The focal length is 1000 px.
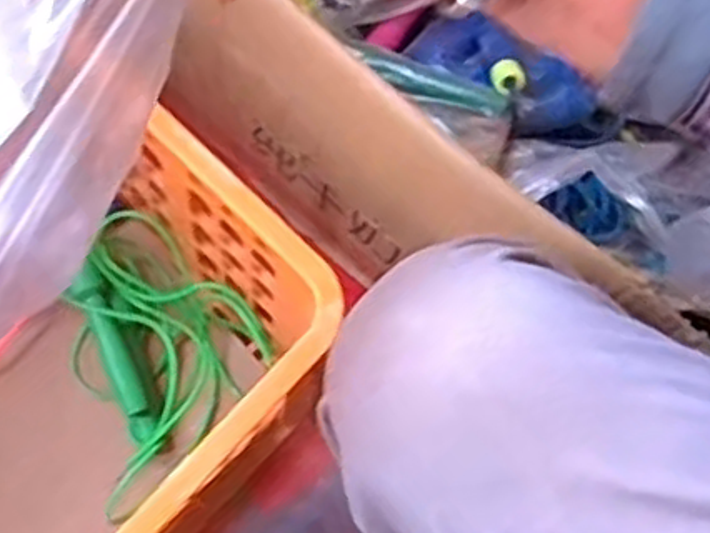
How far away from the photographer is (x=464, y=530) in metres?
0.39

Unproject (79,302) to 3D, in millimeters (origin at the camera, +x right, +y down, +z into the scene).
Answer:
(-213, 26, 768)

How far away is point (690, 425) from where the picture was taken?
384mm

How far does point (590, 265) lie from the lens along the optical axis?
1.771 feet

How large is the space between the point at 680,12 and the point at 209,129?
1.930 ft

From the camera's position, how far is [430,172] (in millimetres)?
576

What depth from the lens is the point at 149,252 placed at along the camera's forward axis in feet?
2.62

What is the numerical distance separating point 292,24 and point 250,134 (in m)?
0.21

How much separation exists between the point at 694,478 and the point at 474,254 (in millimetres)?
116

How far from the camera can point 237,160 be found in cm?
85.6

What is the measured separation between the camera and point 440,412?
0.38 m

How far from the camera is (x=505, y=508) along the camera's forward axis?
381 millimetres

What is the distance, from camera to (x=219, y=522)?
2.597 ft

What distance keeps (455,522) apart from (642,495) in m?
0.07

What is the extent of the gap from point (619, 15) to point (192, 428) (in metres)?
0.55

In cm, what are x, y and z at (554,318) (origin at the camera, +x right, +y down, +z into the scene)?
(7.4, 1.8, 38.9)

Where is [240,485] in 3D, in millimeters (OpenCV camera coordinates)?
(-89, 165, 791)

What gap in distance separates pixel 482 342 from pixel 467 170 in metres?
0.20
